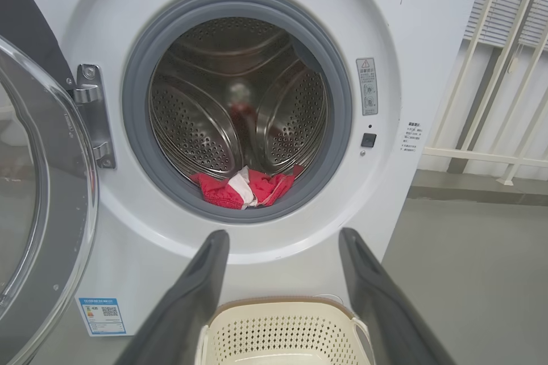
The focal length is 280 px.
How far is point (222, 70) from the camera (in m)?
0.678
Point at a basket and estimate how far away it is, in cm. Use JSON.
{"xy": [286, 352], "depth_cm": 61.5}
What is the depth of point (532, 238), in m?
1.226
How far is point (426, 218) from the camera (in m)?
1.295
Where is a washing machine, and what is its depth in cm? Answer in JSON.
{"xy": [170, 88], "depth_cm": 70.0}
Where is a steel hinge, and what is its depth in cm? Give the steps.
Location: (89, 98)
Opposite edges: (83, 64), (100, 167)
Size in pixels = √((100 - 83)² + (167 - 64)²) = 104 px
True size ≈ 13.9 cm
Depth = focal length · true size / size in pixels = 280 · 13.9 / 104 = 37.4 cm
